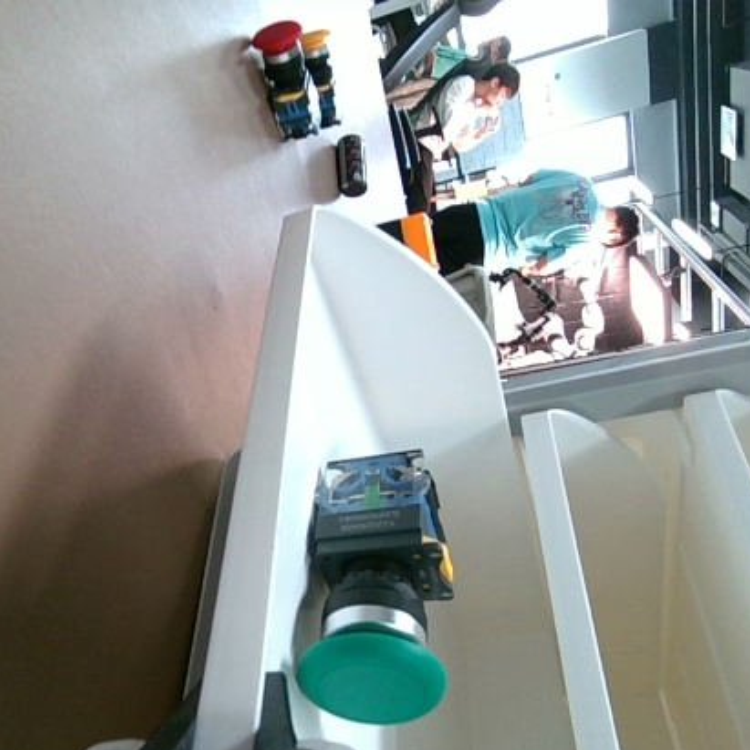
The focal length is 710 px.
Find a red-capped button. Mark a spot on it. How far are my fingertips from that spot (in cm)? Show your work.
Where the fingertips would meet: at (238, 713), depth ≈ 16.4 cm
Red-capped button: at (280, 37), depth ≈ 50.3 cm
Ahead = object depth - fingertip depth = 50.3 - 16.4 = 33.9 cm
Right of the fingertips ≈ 0.8 cm
Down from the fingertips ≈ -35.5 cm
Straight-line distance = √(ahead² + right² + down²) = √(33.9² + 0.8² + (-35.5)²) = 49.1 cm
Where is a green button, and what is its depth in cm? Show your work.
Position in the image: (369, 676)
Edges: (298, 677), (446, 677)
Size in pixels = 446 - 298 = 148 px
Real size ≈ 3.9 cm
Distance from the camera = focal length · real size / size in pixels = 710 · 3.9 / 148 = 18.7 cm
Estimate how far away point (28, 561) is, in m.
0.21
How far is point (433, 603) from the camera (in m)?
0.32
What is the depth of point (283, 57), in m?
0.51
